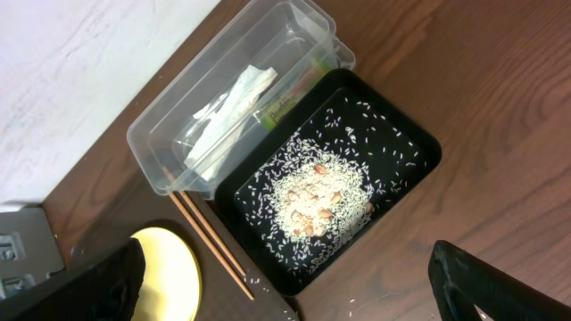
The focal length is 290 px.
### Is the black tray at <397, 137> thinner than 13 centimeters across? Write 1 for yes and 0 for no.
0

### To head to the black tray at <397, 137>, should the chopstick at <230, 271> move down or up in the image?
up

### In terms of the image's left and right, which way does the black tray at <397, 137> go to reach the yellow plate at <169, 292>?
left

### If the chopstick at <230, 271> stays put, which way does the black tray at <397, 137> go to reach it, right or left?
left

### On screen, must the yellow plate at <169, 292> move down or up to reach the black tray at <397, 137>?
up

